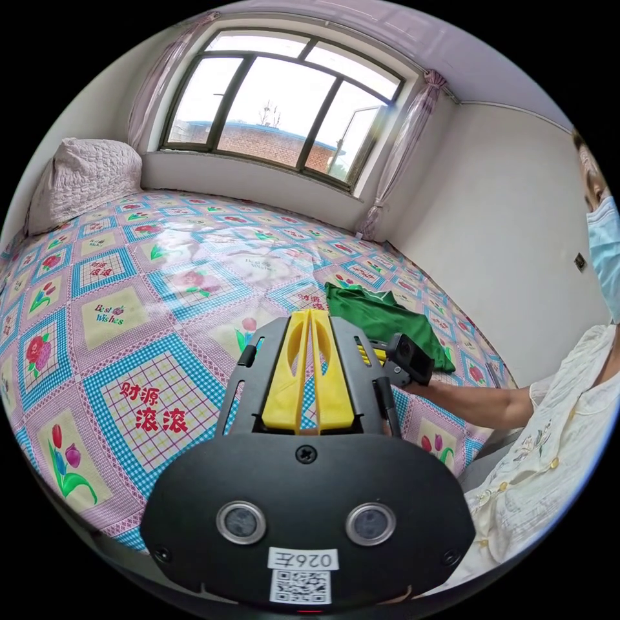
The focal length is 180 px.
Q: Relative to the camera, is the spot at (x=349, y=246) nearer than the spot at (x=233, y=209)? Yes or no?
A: No.
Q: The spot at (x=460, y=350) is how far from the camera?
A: ~92 centimetres.
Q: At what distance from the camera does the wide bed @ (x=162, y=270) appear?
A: ~53 centimetres.
